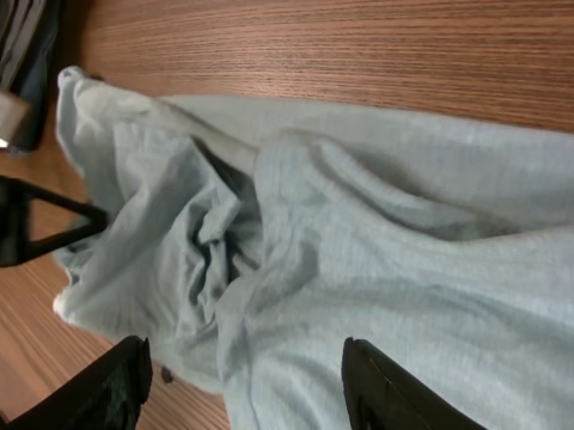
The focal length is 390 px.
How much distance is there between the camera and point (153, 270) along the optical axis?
29.7 cm

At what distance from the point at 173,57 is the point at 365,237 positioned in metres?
0.203

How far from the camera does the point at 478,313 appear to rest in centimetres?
19.0

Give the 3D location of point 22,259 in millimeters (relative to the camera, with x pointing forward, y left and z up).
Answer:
(266, 195, -33)

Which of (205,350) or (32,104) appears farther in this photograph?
(32,104)

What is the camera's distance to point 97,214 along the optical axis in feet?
1.019

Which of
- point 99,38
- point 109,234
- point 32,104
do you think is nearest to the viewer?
point 109,234

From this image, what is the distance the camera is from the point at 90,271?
0.305 meters

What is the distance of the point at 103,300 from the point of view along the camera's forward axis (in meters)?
0.305

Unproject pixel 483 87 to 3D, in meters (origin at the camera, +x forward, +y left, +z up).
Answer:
(0.188, -0.090, 0.059)

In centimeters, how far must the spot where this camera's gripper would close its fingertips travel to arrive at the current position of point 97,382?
3.8

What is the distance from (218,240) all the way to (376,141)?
119 mm

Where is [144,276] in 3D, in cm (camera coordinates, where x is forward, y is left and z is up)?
(29.9, 11.4, -4.9)

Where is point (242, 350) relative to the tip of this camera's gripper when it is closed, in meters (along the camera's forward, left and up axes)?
(0.153, 0.019, -0.053)

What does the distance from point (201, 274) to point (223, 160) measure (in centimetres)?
8.0

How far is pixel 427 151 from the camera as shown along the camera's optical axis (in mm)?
201

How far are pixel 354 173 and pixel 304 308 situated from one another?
0.085 metres

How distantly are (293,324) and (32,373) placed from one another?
0.372 m

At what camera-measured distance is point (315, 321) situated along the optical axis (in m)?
0.229

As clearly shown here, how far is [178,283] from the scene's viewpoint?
0.906ft

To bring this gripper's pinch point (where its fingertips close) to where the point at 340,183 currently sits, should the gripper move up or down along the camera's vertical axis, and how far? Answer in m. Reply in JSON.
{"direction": "up", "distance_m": 0.052}

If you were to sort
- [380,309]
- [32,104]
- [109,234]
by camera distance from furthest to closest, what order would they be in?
1. [32,104]
2. [109,234]
3. [380,309]

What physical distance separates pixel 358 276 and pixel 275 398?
9.2 centimetres

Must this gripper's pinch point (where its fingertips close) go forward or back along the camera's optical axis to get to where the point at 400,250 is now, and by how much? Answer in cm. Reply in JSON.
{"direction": "forward", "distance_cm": 10.6}

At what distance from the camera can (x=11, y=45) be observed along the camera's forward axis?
33.4 cm

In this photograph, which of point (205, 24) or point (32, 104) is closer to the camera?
point (205, 24)

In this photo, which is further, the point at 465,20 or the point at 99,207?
the point at 99,207
